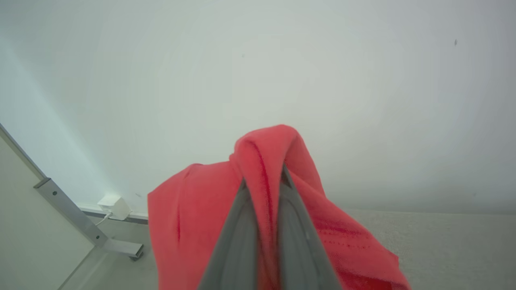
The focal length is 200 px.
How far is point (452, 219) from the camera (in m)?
0.337
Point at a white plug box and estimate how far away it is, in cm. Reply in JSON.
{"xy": [111, 204], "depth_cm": 78.1}
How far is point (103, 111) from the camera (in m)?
0.562
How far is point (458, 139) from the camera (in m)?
0.368
